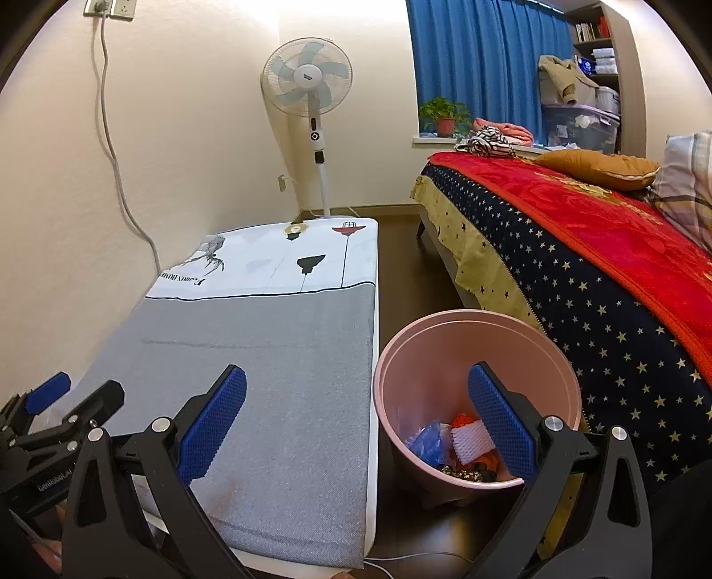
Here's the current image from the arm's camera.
Of pixel (554, 202) and pixel (494, 301), the one sitting further away is pixel (494, 301).
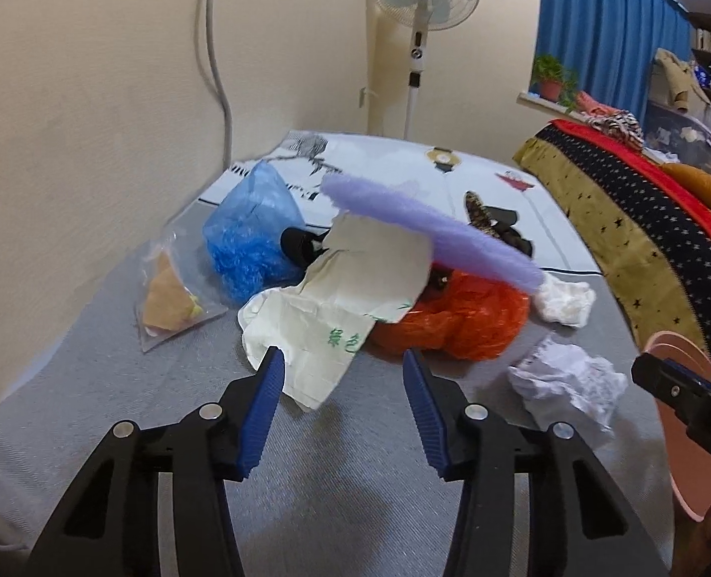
Of pixel (104, 421) and pixel (331, 58), the one sitting further away is pixel (331, 58).
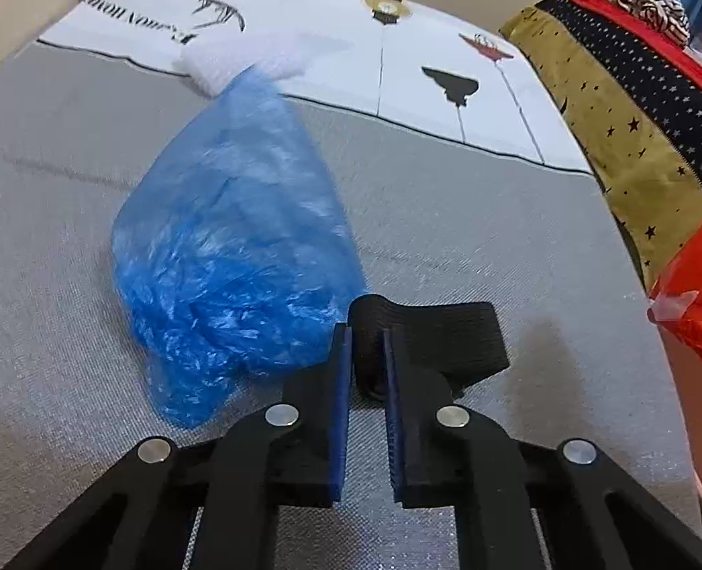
Of pixel (365, 68) and pixel (109, 393), the one sitting further away is pixel (365, 68).
